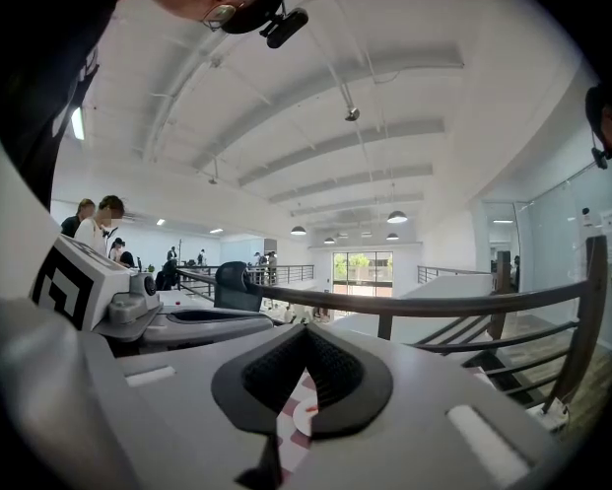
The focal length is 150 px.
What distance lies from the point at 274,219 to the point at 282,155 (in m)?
2.517

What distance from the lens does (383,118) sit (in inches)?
79.22

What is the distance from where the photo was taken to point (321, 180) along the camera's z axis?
428.4cm

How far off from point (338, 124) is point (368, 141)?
0.666 m

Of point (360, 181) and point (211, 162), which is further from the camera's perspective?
point (360, 181)

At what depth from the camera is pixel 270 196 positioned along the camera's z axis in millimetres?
5161

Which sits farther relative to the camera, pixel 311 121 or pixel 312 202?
pixel 312 202

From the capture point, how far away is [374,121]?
2177 millimetres

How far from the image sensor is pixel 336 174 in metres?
3.912

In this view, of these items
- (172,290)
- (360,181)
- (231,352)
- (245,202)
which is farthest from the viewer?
(245,202)

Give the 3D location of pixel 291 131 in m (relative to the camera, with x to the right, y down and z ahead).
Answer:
(-0.293, -2.263, 2.560)

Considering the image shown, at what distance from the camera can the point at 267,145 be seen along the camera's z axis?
289.1cm

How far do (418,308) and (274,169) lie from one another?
4.008 meters

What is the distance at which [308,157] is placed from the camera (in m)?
3.140

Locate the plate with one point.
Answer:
[303, 418]

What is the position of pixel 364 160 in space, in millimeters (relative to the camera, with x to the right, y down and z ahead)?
(1423, -2087, 3250)

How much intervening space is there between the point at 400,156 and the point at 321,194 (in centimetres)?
253.0

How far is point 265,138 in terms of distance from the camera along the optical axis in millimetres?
2671
